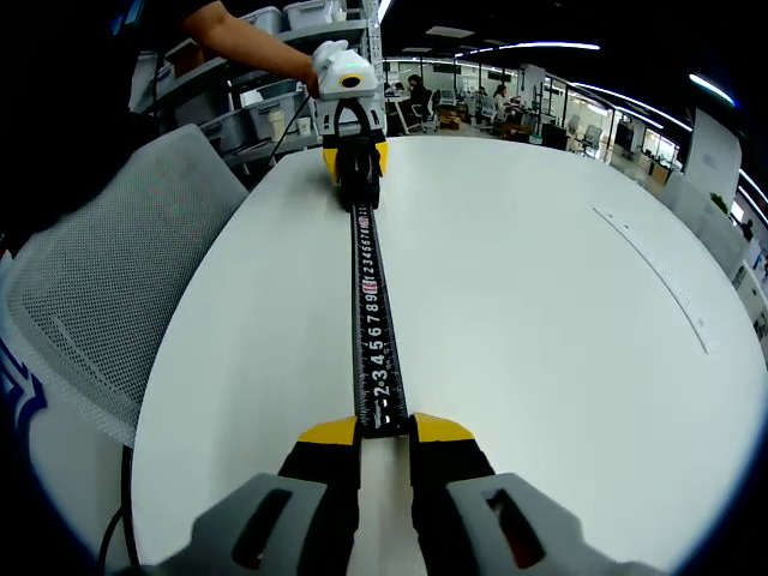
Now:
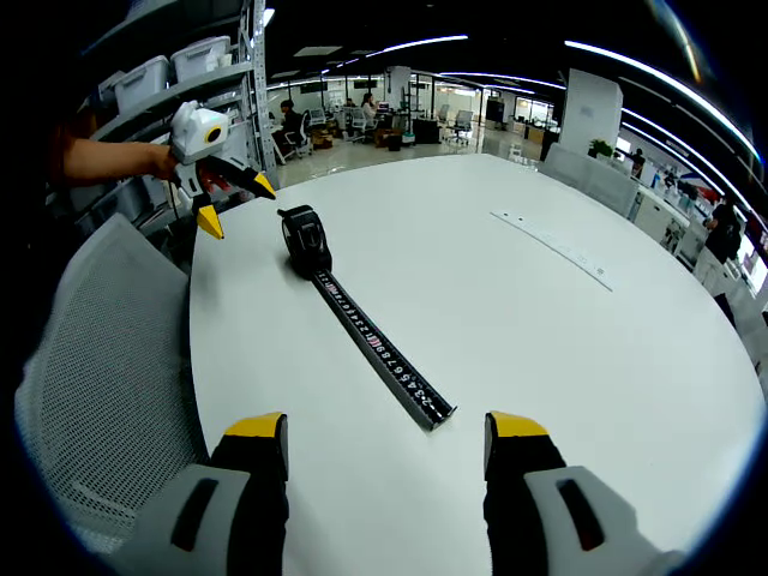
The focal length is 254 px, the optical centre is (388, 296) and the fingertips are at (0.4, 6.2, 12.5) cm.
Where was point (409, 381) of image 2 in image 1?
[379, 352]
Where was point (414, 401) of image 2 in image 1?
[365, 381]
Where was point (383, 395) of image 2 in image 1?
[344, 355]
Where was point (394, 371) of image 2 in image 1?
[367, 332]
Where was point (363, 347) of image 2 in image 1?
[354, 291]
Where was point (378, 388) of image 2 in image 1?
[344, 345]
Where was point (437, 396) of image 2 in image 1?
[398, 389]
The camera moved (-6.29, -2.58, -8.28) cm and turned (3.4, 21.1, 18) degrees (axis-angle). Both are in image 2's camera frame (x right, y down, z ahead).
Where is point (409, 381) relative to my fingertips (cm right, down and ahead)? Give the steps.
In image 1: (379, 352)
Lens distortion: small
Without the rotation = (379, 352) rotated by (-3.4, -21.1, -18) degrees = (303, 388)
Shift in x = 303 - 409 = -106 px
Pixels from centre = 303 - 388 = -85 px
Depth = (focal length * move right - pixels from centre * move ahead) / shift = (254 * (-6.29) - (-85) * (-8.28)) / (-106) = (-1597.66 - 703.8) / (-106) = -2301.46 / (-106) = 21.7 cm
Right of the camera ~ 1.9 cm
Down from the camera ~ 7.5 cm
Offset = (right, down, depth) - fingertips = (1.9, 7.5, 21.7) - (0.4, 6.2, 12.5) = (1.5, 1.3, 9.2) cm
Would closing now pinch that exact spot? no
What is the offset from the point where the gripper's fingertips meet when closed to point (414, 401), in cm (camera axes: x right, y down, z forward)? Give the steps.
In image 1: (365, 381)
Lens distortion: small
Without the rotation = (365, 381) rotated by (-3.4, -21.1, -18) degrees = (297, 425)
Shift in x = 297 - 414 = -117 px
Pixels from centre = 297 - 388 = -91 px
Depth = (focal length * move right - pixels from centre * move ahead) / shift = (254 * (-6.29) - (-91) * (-8.28)) / (-117) = (-1597.66 - 753.48) / (-117) = -2351.14 / (-117) = 20.1 cm
Right of the camera ~ 2.2 cm
Down from the camera ~ 8.8 cm
Offset = (right, down, depth) - fingertips = (2.2, 8.8, 20.1) - (0.4, 6.2, 12.5) = (1.8, 2.6, 7.6) cm
Would closing now pinch that exact spot? no
